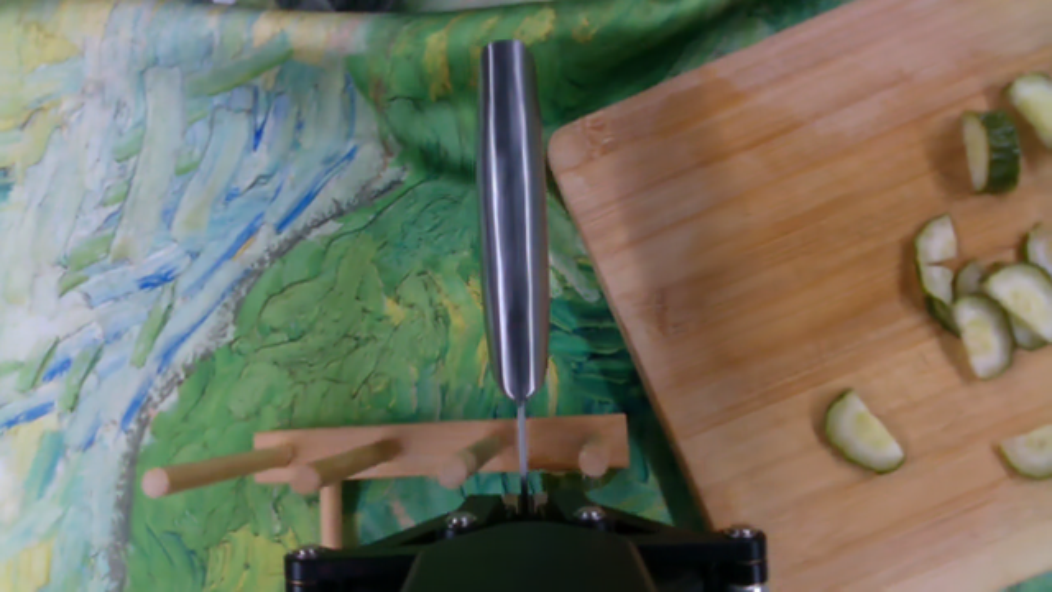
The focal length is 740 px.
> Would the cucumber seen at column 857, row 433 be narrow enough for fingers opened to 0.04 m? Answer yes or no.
yes
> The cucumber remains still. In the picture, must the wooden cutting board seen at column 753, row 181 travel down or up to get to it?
down
